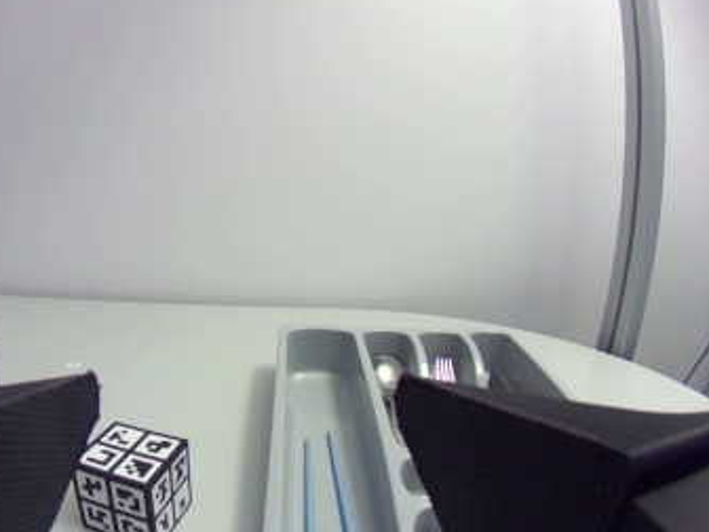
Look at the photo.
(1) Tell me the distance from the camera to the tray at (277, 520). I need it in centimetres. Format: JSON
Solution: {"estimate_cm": 26.1}
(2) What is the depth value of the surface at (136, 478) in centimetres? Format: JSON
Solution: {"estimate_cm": 24.8}
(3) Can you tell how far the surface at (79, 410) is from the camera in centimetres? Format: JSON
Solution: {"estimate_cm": 8.0}
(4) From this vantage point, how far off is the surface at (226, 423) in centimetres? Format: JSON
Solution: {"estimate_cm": 43.0}
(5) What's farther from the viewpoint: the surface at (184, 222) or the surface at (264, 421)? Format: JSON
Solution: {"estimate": "surface at (184, 222)"}
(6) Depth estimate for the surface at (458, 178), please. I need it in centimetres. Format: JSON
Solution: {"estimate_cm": 82.9}
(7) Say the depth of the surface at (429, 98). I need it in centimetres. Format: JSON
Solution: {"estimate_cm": 78.7}
